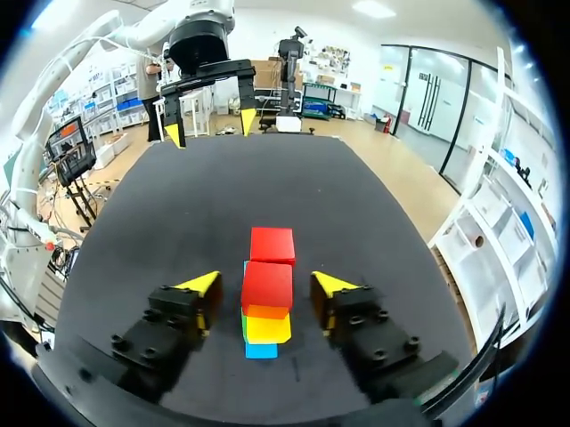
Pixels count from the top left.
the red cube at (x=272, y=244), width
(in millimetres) about 29 mm
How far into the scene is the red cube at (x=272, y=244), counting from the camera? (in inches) about 5.1 in
